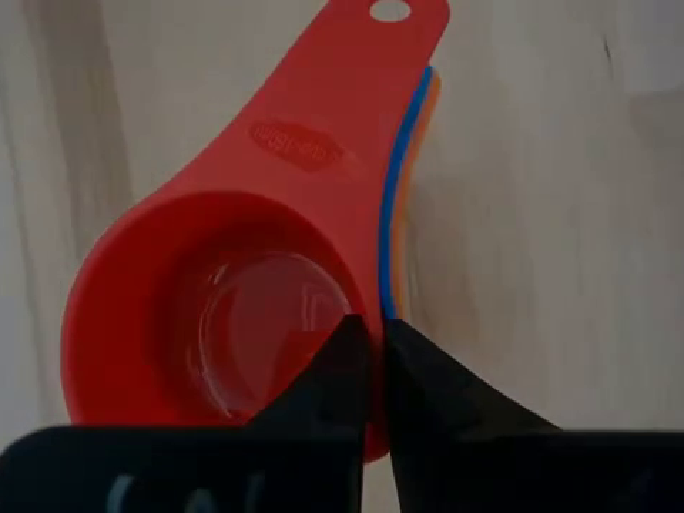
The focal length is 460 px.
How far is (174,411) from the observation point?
0.399ft

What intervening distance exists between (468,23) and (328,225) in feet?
0.421

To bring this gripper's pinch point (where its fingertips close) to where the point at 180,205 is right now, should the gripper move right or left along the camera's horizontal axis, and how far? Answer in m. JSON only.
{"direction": "left", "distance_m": 0.047}

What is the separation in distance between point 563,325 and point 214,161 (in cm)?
14.7

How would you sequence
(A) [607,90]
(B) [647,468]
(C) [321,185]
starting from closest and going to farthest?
(B) [647,468] → (C) [321,185] → (A) [607,90]

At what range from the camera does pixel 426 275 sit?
0.605 ft

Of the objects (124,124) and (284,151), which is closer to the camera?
(284,151)

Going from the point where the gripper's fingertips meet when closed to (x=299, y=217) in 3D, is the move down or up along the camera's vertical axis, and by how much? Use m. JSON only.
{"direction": "up", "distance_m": 0.029}

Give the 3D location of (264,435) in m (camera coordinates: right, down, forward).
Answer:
(-0.006, 0.014, 0.035)

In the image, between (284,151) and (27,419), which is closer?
(284,151)

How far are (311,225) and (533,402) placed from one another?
0.428 ft

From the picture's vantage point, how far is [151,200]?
0.357 feet

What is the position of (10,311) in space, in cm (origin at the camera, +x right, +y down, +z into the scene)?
(-14.2, 2.3, 19.3)

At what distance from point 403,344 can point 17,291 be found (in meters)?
0.183

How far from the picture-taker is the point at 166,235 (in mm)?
115

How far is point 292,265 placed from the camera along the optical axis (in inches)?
4.92

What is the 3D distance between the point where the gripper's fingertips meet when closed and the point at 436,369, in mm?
33

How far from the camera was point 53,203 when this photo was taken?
0.192 metres

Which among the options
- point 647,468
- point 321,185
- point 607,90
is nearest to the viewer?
point 647,468

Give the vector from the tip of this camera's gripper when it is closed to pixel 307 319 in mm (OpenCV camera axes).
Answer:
(-18, -3, 14)

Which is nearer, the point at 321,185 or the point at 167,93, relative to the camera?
the point at 321,185

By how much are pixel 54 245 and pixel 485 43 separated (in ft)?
0.641

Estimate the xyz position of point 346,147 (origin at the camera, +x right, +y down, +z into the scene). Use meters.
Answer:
(0.001, -0.026, 0.111)

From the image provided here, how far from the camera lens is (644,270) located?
0.180 metres

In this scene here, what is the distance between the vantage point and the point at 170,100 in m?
0.190

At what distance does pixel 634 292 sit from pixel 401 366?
14.3 cm

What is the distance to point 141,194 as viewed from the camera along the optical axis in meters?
0.190
